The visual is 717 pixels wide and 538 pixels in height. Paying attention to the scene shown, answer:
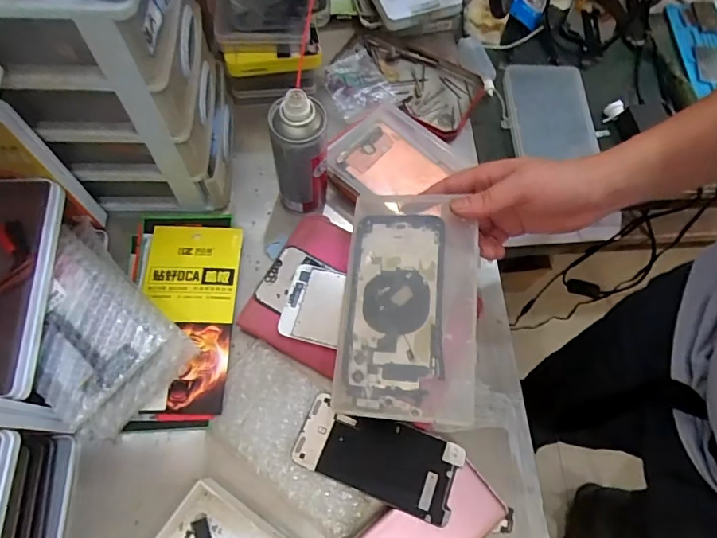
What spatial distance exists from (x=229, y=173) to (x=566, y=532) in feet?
3.624

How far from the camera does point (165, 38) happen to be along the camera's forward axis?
341 mm

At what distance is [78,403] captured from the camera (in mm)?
362

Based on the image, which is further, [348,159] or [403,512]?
[348,159]

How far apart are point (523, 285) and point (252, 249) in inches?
38.51

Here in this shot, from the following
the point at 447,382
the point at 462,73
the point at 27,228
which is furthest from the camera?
the point at 462,73

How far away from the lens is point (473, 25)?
631 mm

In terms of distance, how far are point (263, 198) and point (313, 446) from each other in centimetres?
26.2

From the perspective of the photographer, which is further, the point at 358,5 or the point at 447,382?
the point at 358,5

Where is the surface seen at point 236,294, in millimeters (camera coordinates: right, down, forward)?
(-121, 25, 469)

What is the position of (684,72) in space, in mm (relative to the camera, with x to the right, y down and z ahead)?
(449, -270, 649)

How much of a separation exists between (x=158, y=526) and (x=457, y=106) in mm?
535

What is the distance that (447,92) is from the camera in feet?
1.893

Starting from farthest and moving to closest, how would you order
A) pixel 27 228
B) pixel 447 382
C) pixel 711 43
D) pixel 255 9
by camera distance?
pixel 711 43 → pixel 255 9 → pixel 27 228 → pixel 447 382

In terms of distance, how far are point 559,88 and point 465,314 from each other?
390 mm

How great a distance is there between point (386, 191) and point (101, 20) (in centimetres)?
29.0

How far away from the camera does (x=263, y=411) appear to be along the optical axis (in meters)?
0.431

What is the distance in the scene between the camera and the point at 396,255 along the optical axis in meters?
0.395

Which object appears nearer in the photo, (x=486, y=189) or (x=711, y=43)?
(x=486, y=189)

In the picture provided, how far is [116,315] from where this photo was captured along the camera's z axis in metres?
0.386

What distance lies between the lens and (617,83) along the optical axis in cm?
68.1

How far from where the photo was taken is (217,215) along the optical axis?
1.644 ft

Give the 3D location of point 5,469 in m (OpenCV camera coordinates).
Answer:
(-0.249, 0.141, 0.332)
